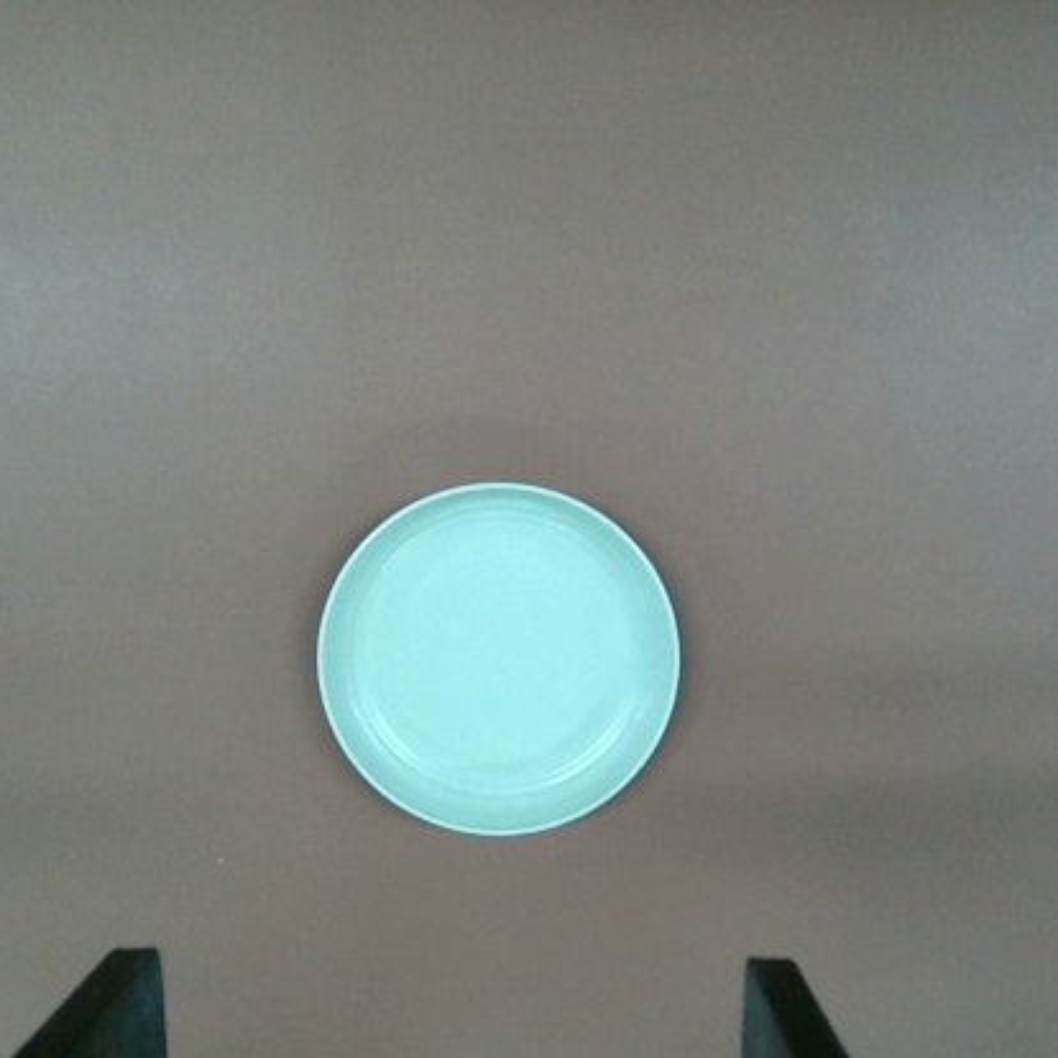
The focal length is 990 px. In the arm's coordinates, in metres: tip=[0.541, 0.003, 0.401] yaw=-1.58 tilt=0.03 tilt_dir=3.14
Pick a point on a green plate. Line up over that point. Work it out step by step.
Green plate: pixel (502, 640)
Spot straight below the gripper: (501, 617)
Gap right in the picture ≈ 0.000 m
Gap up in the picture ≈ -0.013 m
Picture right, in the arm's axes = (cos(yaw), sin(yaw)) = (cos(-1.58), sin(-1.58)) = (-0.009, -1.000)
Picture up, in the arm's axes = (-sin(yaw), cos(yaw)) = (1.000, -0.009)
Move = gap right × picture right + gap up × picture up = 0.000 × (-0.009, -1.000) + (-0.013) × (1.000, -0.009) = (-0.013, 0.000) m
New position = tip + move = (0.541, 0.003) + (-0.013, 0.000) = (0.528, 0.003) m
Length of the move = √((-0.013)² + 0.000²) = 0.013 m
Lined up before the move (within 0.02 m)? 0.013 < 0.02, so yes
